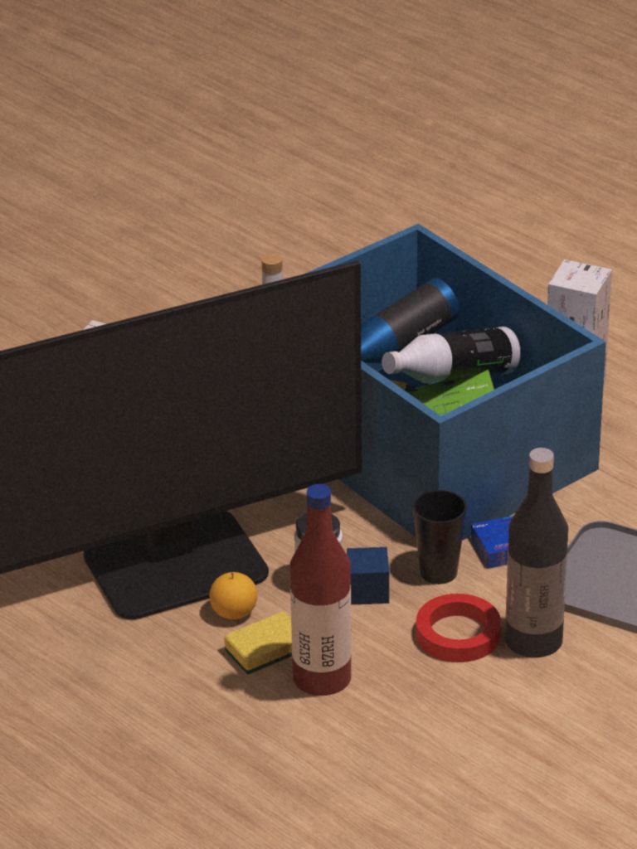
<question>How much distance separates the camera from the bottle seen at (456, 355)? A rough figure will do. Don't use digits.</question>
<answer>Three hundred seventy-seven centimetres</answer>
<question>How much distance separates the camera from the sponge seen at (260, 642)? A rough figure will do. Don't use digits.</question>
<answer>Three hundred fifty-two centimetres</answer>
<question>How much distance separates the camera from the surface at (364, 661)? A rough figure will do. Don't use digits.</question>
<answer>Three hundred fifty-three centimetres</answer>
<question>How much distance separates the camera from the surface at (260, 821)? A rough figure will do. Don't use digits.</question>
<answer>Three hundred twenty-nine centimetres</answer>
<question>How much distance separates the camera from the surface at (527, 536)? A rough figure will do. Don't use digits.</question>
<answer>Three hundred forty-two centimetres</answer>
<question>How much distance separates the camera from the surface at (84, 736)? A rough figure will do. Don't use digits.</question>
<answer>Three hundred forty-two centimetres</answer>
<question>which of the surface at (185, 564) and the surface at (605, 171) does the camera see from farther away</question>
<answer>The surface at (605, 171)</answer>
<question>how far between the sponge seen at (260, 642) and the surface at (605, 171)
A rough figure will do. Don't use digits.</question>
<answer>One hundred thirty-four centimetres</answer>
